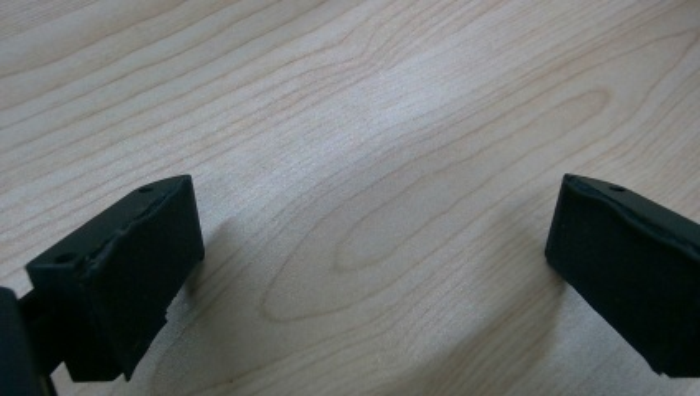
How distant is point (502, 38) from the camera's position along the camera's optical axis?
0.127 metres

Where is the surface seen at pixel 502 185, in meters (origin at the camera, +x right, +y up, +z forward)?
(0.045, 0.004, 0.105)

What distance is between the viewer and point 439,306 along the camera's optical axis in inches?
3.62

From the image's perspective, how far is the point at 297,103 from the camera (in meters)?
0.115

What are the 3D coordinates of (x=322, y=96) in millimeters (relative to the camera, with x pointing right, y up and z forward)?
(-9, 33, 116)

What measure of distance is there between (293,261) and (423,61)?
0.262ft

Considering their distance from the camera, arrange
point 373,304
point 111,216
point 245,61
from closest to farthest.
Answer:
point 111,216
point 373,304
point 245,61

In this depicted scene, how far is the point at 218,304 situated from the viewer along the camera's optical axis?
91 millimetres

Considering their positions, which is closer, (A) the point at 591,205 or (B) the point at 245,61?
(A) the point at 591,205

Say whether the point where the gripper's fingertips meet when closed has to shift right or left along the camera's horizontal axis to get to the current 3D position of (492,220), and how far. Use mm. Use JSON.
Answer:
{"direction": "right", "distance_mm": 30}

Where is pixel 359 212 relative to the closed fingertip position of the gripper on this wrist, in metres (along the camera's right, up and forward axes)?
(-0.007, -0.002, -0.010)

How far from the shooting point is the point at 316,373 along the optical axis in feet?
0.280

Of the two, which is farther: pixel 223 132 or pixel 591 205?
pixel 223 132

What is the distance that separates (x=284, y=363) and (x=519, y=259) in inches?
2.62

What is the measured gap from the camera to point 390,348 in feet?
0.288

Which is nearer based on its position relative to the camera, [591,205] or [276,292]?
[591,205]

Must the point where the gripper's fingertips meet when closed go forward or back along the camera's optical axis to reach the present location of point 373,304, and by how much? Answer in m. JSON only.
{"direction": "back", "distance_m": 0.020}

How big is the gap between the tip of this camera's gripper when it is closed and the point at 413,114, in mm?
30

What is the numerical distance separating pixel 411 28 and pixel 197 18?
77 millimetres

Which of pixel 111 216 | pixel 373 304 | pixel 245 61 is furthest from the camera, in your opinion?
pixel 245 61

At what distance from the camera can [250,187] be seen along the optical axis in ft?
0.341

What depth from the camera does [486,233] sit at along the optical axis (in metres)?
0.099

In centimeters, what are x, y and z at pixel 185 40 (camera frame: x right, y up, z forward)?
(-5.7, 5.5, 12.4)

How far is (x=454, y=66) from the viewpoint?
12.2cm

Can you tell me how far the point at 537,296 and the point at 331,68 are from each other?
93mm

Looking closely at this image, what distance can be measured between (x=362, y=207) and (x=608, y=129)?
0.083 meters
